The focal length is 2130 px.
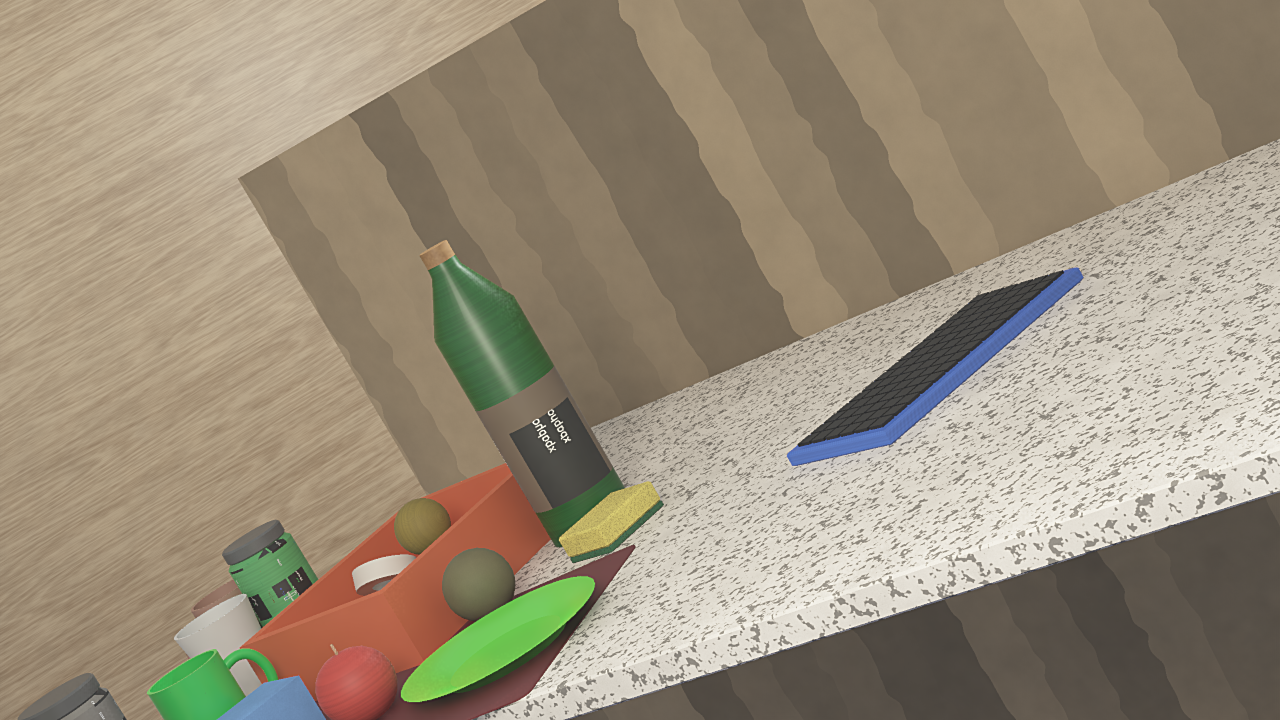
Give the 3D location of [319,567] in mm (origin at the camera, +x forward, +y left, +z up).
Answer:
(4324, 651, -421)

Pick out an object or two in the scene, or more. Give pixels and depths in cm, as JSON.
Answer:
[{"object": "plate", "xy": [499, 641], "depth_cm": 183.3}]

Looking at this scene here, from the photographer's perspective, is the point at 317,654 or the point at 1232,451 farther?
the point at 317,654

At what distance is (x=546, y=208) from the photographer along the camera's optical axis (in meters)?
2.447

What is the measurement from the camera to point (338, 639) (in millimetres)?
1956

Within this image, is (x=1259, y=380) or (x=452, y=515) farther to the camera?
(x=452, y=515)

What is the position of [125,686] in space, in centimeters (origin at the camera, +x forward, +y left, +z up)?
(420.2, 101.5, -64.4)

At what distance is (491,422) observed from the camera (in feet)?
6.663

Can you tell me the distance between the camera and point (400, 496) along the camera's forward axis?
437.7 cm

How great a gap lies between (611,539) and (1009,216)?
0.579 m

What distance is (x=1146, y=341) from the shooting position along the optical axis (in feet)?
5.449

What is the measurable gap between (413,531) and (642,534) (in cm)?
27.3

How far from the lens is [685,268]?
2399mm

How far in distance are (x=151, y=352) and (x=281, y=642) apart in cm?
233.4

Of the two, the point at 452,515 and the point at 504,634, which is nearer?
the point at 504,634

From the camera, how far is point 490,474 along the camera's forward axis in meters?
2.175

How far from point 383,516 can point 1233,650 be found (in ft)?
7.802

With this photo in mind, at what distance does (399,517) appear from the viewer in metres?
2.105
